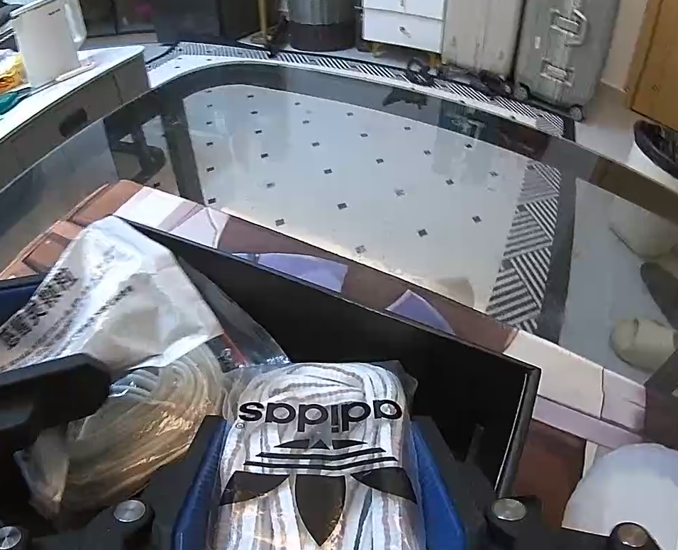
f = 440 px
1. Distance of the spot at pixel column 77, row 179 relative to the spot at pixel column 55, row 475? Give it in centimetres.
Best guess: 32.1 cm.
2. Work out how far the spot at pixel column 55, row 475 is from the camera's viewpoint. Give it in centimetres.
8.7 cm, roughly.
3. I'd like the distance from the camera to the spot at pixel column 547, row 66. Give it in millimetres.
Approximately 1401 mm.
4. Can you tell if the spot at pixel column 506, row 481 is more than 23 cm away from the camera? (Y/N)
N
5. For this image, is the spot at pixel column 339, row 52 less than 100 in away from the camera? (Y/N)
Y
